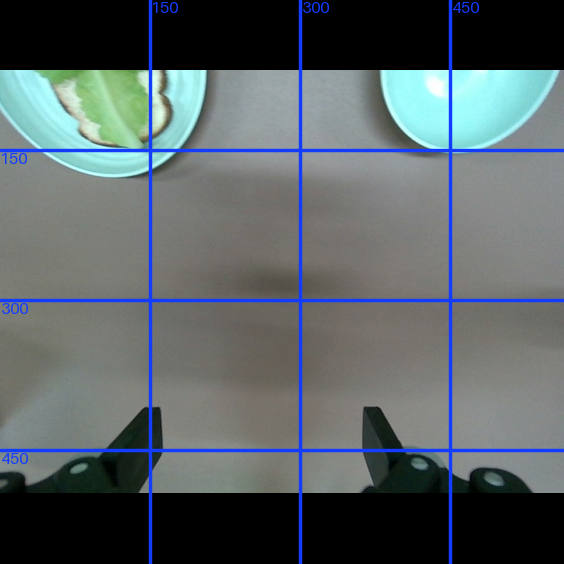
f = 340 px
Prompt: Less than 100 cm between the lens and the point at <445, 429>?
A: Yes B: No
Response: A

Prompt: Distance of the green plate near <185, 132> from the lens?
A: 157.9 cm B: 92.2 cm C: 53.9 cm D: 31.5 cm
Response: D

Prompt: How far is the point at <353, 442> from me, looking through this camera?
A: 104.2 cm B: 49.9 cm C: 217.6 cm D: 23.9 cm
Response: B

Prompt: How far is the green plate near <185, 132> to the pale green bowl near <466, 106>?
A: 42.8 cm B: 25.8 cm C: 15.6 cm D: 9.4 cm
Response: B

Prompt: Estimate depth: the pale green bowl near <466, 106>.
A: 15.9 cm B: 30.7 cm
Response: B

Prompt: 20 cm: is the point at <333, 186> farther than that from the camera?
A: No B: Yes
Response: B

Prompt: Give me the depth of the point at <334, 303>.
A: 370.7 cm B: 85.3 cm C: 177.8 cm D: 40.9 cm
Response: D

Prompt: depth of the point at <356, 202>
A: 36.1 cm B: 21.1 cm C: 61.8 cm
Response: A

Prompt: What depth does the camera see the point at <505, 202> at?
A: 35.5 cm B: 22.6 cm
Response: A

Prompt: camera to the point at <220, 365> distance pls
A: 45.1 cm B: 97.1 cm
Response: A

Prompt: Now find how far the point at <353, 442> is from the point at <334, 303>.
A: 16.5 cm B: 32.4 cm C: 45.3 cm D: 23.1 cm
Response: D

